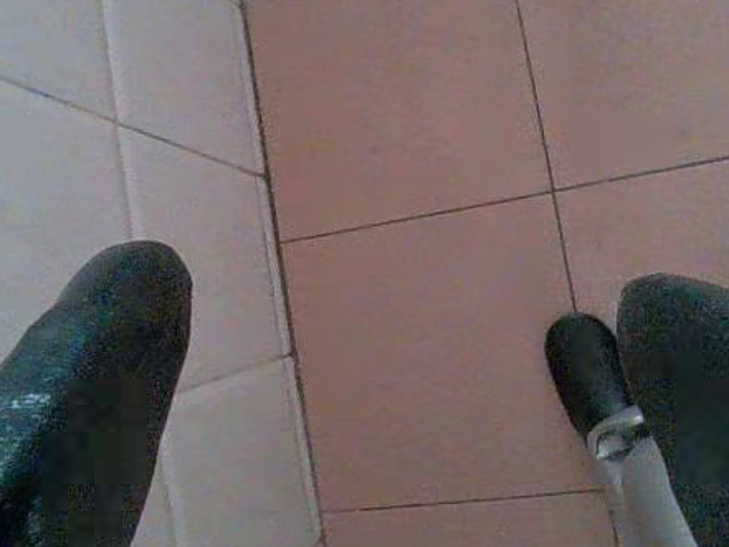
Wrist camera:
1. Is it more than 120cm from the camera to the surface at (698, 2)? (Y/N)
N.
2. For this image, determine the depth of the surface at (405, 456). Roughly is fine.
72cm.
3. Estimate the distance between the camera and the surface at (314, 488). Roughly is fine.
75cm.
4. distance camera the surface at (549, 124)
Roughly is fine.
68cm.
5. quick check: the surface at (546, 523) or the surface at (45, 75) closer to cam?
The surface at (45, 75).
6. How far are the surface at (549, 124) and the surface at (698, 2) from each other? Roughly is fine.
18cm.
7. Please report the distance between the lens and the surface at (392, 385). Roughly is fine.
72cm.
